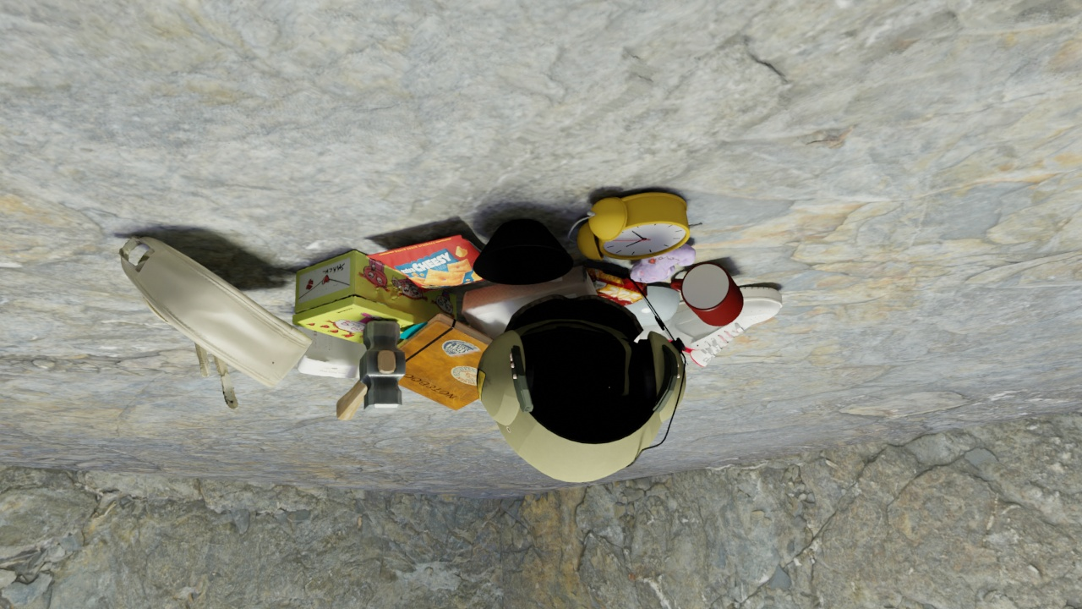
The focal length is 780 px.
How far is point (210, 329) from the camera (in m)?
0.934
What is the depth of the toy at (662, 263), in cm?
105.6
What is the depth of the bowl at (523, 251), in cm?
96.1
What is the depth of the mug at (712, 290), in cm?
113.6
